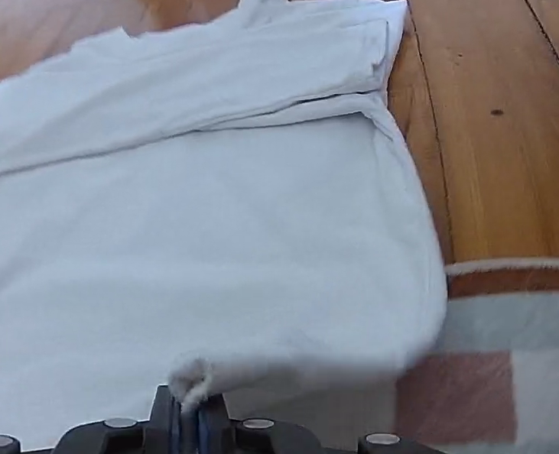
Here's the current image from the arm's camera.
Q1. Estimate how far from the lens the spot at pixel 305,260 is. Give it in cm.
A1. 37.6 cm

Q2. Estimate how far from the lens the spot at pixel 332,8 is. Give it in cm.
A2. 57.2 cm

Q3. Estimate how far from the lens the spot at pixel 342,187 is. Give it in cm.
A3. 41.5 cm

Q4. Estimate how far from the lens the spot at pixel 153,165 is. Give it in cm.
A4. 47.6 cm

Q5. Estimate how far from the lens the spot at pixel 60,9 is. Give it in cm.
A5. 79.4 cm

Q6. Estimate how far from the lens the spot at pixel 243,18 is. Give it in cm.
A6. 59.9 cm

